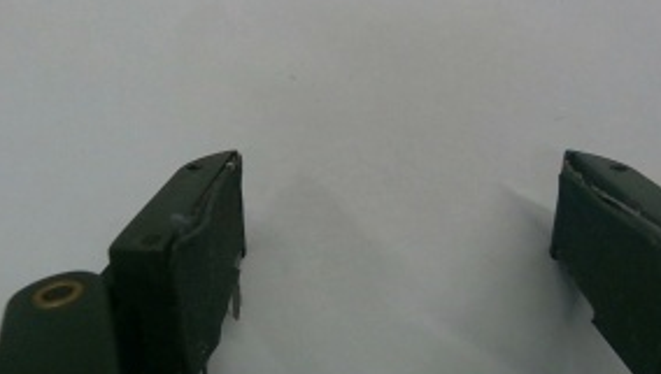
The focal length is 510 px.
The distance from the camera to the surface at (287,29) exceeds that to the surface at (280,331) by 0.04 metres.
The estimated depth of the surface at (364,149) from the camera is 0.13 metres.
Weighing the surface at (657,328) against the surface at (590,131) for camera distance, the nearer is the surface at (657,328).
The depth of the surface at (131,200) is 0.12 metres.
